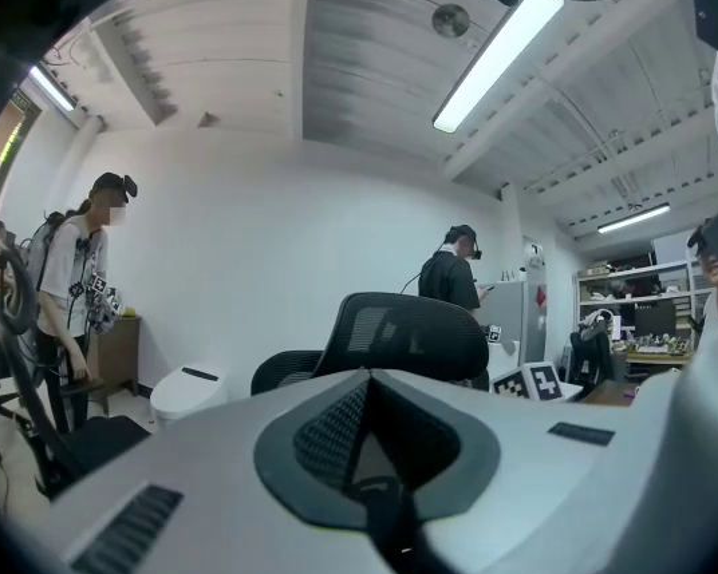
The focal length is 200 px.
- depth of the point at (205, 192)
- Approximately 216.7 cm.
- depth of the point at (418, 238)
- Approximately 271.8 cm.
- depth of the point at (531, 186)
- Approximately 287.5 cm.
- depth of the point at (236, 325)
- Approximately 224.0 cm.
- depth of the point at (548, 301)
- Approximately 294.2 cm.
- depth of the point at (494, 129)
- Approximately 173.1 cm.
